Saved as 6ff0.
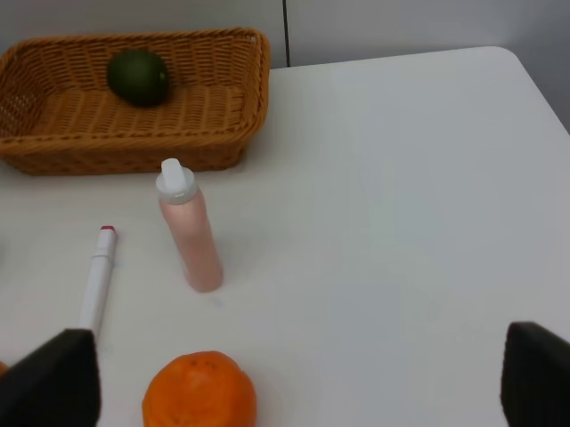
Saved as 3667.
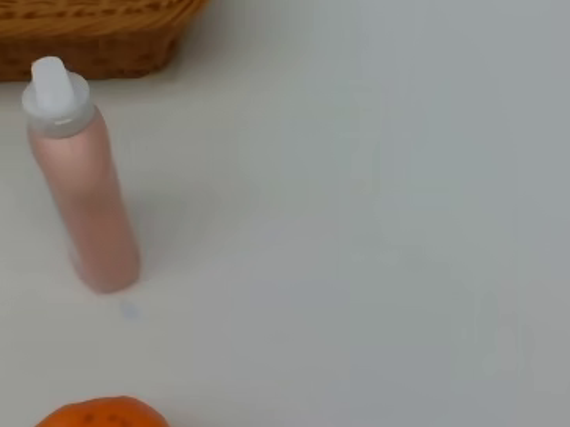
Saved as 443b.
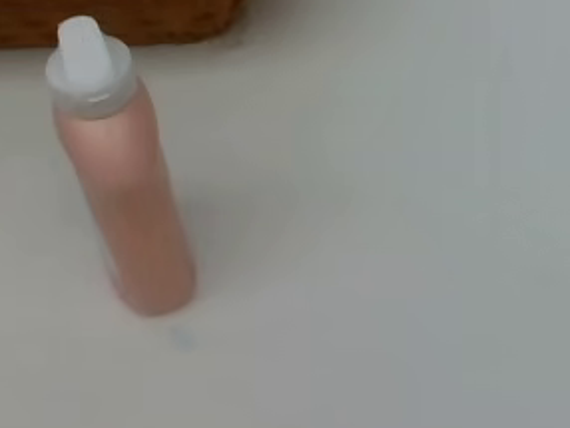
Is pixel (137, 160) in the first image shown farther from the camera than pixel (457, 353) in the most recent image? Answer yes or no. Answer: Yes
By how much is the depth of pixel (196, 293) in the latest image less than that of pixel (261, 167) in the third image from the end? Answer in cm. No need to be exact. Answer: 9cm
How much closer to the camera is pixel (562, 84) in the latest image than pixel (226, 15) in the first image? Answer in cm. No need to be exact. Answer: 15cm
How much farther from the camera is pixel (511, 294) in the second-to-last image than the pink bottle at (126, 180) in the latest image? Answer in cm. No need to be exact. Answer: 6cm
